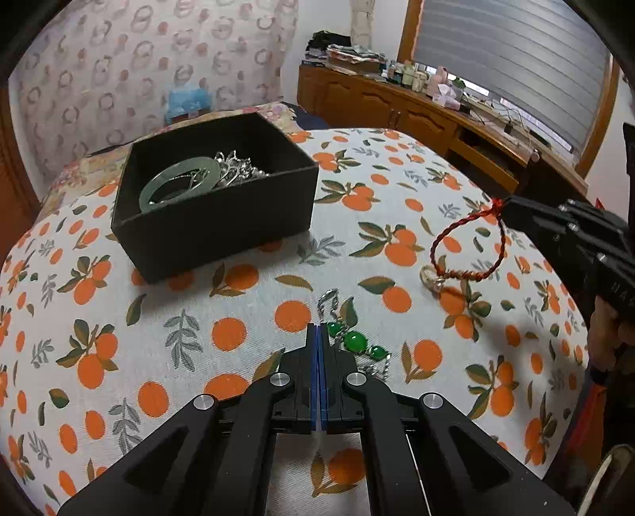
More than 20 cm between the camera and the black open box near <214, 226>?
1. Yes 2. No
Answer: 2
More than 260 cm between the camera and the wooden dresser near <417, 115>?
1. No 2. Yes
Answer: 1
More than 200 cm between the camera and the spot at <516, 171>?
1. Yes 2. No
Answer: 2
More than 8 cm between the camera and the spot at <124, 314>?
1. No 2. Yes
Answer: 2
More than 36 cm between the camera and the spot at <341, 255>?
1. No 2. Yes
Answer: 1
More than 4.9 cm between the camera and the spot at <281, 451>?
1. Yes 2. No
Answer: 1
